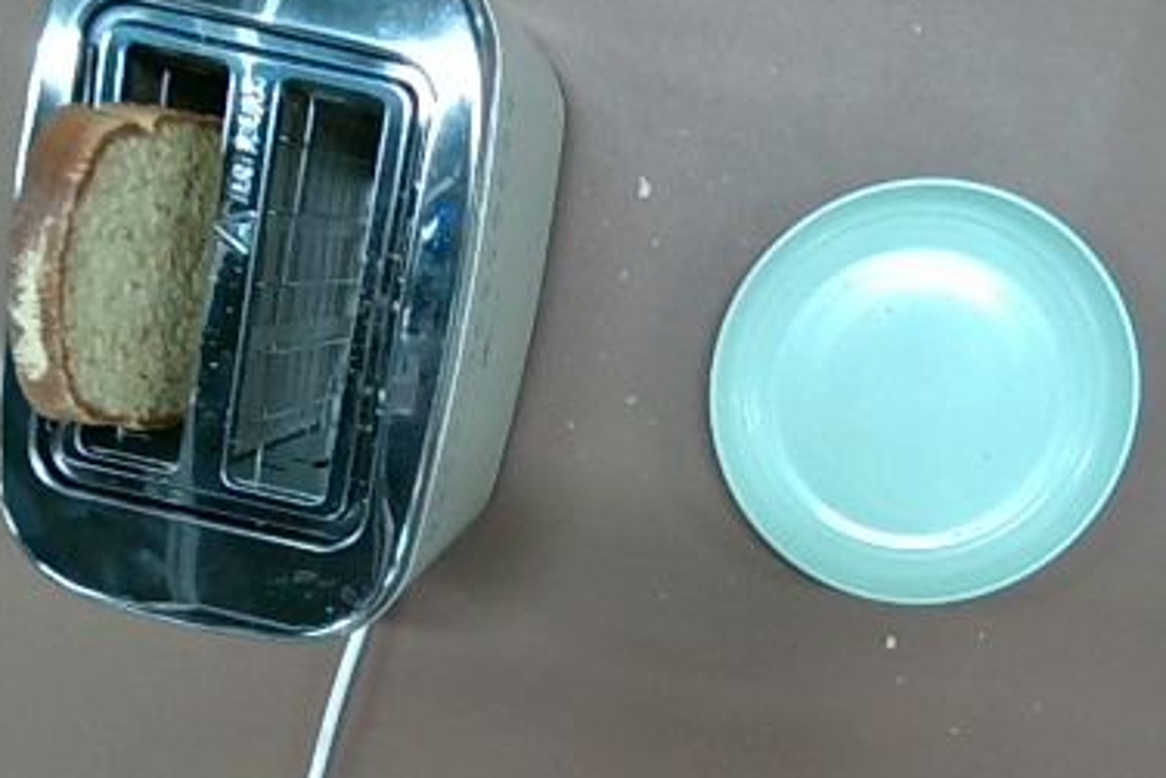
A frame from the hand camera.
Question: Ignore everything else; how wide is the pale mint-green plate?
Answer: 19.8 cm

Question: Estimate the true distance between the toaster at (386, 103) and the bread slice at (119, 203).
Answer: 8.8 cm

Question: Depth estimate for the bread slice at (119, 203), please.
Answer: 37.2 cm

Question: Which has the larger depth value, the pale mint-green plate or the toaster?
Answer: The pale mint-green plate

